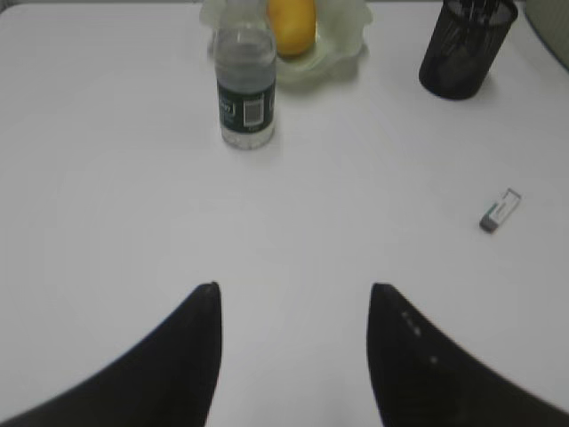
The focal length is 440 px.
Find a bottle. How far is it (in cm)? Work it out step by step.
Location: (245, 44)
Opposite edges: (216, 74), (275, 74)
Span in pixels = 275 − 216 = 59 px
Physical span ≈ 5.5 cm
Distance from the camera = focal length × physical span ÷ span in pixels = 440 × 5.5 ÷ 59 = 41.0 cm
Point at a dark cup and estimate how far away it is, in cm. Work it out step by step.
Location: (471, 30)
Opposite edges: (433, 33), (495, 55)
Span in pixels = √((495 − 433)² + (55 − 33)²) = 66 px
Physical span ≈ 7.2 cm
Distance from the camera = focal length × physical span ÷ span in pixels = 440 × 7.2 ÷ 66 = 48.0 cm
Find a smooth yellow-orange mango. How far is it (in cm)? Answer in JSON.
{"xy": [291, 17], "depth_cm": 54.0}
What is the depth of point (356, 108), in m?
0.52
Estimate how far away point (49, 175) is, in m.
0.44
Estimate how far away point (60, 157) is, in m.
0.46
